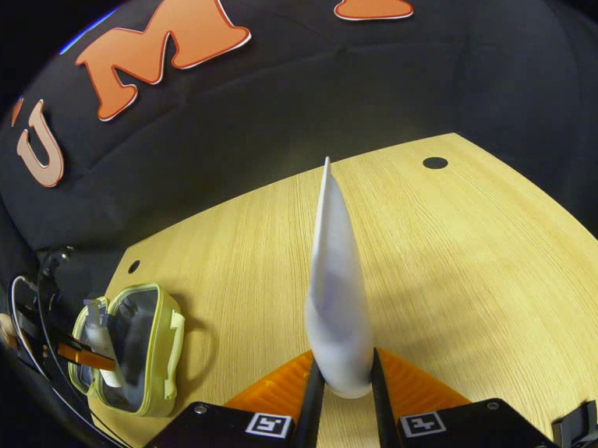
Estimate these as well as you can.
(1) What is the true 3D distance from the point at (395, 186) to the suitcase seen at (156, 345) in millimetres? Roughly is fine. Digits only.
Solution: 517
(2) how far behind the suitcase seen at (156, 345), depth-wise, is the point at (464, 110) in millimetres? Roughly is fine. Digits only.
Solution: 185
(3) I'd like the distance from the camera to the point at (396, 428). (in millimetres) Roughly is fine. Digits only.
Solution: 55
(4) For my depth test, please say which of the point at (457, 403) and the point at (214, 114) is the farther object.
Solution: point at (214, 114)
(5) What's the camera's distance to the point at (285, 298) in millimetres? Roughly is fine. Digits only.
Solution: 349
